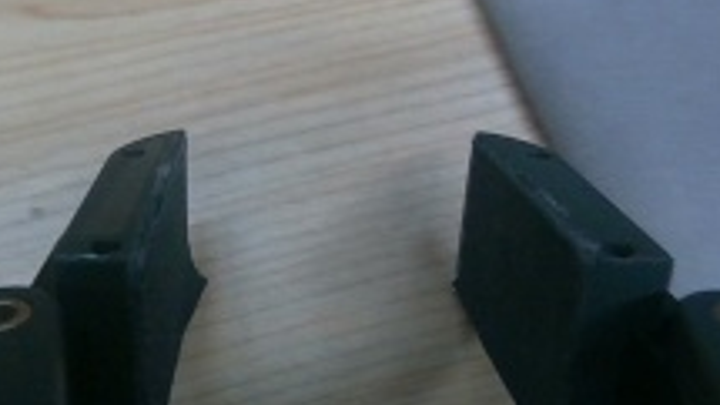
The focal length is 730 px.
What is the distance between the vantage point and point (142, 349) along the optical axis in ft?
0.232

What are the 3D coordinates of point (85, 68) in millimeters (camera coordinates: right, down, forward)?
(-48, -23, 121)

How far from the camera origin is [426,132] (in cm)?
12.2

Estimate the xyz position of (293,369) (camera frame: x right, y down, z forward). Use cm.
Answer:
(-1.0, 2.4, 10.5)

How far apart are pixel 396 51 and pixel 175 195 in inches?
2.18

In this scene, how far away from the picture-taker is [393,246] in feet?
0.374

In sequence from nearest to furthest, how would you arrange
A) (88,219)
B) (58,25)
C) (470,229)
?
(88,219)
(470,229)
(58,25)

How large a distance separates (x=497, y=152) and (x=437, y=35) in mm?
44

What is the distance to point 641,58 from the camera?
13.2cm

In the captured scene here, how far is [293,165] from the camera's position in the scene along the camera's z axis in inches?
4.64

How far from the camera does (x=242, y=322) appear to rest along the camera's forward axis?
107mm

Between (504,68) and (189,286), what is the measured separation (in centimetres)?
6.5

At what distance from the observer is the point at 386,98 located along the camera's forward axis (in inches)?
4.89

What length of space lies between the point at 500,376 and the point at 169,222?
50mm

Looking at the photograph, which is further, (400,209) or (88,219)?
(400,209)

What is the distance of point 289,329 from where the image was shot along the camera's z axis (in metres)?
0.107

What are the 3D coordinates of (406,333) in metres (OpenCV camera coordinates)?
(0.006, 0.019, 0.109)

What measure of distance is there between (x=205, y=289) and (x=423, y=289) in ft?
0.107

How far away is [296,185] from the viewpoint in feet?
0.382

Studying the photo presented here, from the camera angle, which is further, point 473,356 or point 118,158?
point 473,356

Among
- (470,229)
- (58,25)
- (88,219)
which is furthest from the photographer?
(58,25)

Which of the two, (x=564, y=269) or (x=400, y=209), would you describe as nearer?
(x=564, y=269)
